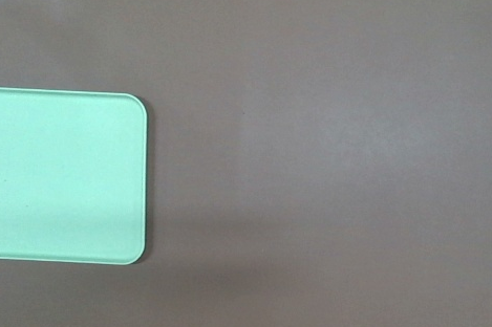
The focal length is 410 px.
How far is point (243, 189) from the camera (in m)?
0.64
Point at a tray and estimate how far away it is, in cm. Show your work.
Location: (50, 161)
Edges: (45, 260), (53, 91)
Size in the image = sqrt((53 - 45)^2 + (260 - 91)^2) = 169 px
Physical size: about 26.7 cm
Depth = focal length * physical size / size in the image = 410 * 26.7 / 169 = 64.8 cm
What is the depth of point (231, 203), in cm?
63.8
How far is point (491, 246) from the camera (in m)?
0.64
